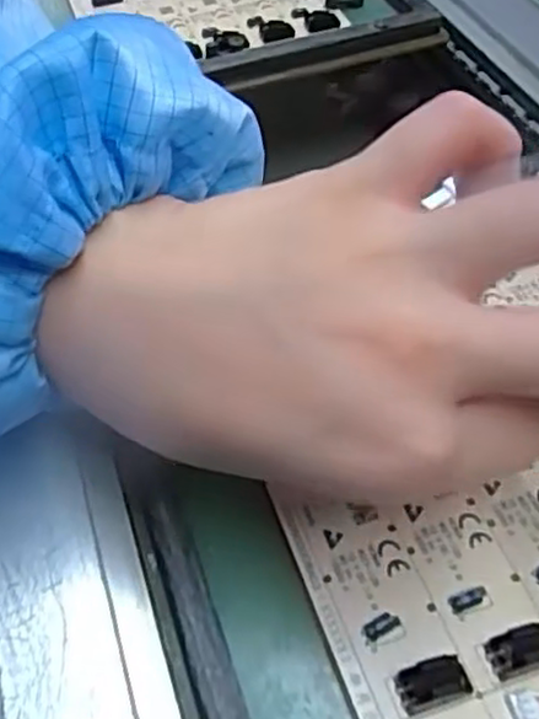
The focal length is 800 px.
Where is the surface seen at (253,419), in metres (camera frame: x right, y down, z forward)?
(-0.004, 0.011, 0.177)

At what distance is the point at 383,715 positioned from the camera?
0.716ft

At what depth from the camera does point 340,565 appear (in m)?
0.236

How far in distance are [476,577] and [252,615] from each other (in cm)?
6.0

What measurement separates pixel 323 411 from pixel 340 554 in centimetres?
7.6

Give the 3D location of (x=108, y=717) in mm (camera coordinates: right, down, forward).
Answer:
(-39, 80, 205)

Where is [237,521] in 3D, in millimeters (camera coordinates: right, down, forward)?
(-11, 43, 242)

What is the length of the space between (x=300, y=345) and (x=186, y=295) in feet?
0.092

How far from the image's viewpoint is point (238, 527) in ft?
0.790

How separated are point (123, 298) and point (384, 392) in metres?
0.061

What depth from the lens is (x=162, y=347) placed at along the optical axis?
0.589ft

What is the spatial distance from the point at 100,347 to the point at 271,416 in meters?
0.044

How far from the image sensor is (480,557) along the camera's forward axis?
0.239 m

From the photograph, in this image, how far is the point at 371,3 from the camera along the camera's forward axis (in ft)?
1.279

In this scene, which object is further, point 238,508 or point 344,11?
point 344,11

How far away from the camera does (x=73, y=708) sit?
205 mm

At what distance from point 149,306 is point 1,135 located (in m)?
0.051

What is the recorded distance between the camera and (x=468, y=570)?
0.237 m

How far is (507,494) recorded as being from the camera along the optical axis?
248mm
